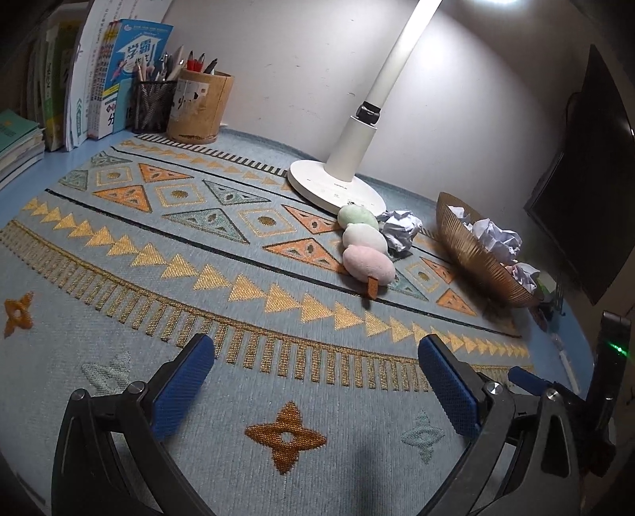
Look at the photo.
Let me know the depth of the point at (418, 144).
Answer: Somewhere near 38.5 centimetres.
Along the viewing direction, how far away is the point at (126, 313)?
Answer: It's 11.6 centimetres away.
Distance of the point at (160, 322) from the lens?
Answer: Close to 12.4 centimetres.
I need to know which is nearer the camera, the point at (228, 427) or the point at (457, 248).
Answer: The point at (228, 427) sits closer.
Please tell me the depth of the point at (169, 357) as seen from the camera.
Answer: 11.2 centimetres, roughly.
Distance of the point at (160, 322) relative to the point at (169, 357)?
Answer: Around 2.4 centimetres, point to point.
